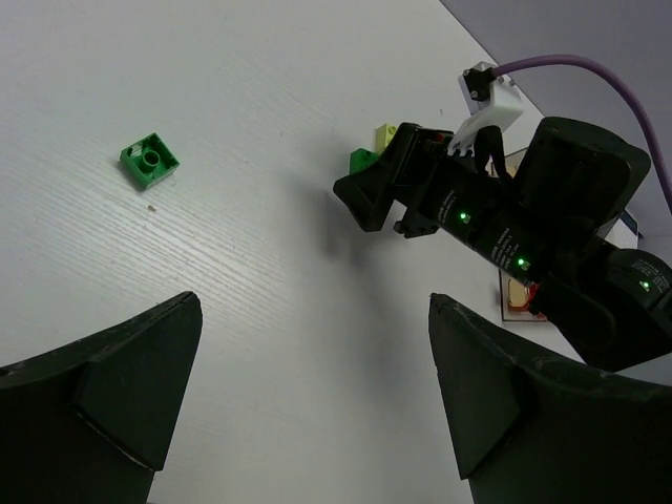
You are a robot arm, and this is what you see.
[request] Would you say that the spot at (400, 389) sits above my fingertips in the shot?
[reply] No.
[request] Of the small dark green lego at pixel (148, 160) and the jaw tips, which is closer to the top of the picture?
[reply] The small dark green lego at pixel (148, 160).
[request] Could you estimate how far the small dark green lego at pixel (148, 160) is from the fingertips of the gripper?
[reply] Roughly 25.6 centimetres.
